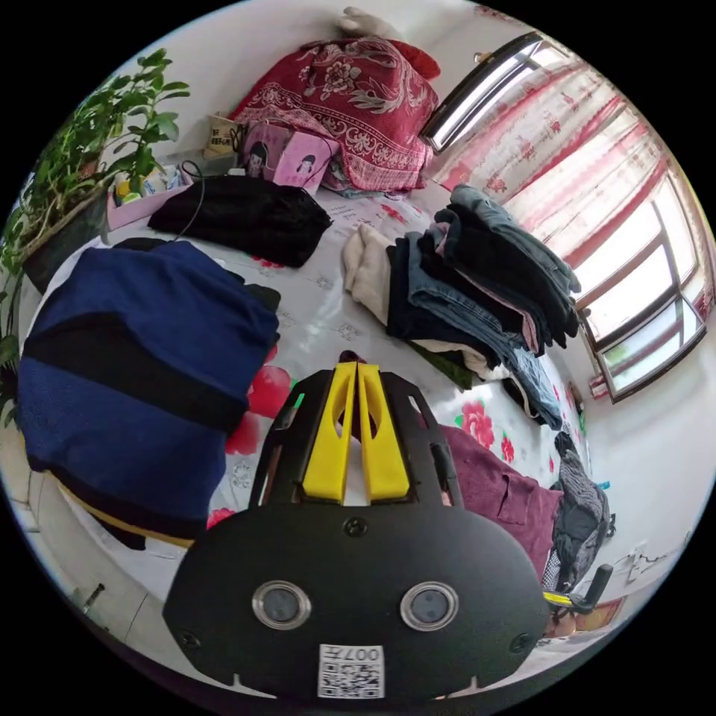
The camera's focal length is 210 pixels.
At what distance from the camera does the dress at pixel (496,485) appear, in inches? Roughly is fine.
15 inches
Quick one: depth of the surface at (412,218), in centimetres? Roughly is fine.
96 centimetres
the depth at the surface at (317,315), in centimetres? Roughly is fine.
38 centimetres
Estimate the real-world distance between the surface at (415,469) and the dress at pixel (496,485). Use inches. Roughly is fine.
20 inches
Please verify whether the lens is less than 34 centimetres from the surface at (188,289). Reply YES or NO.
YES
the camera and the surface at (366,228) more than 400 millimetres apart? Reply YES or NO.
YES
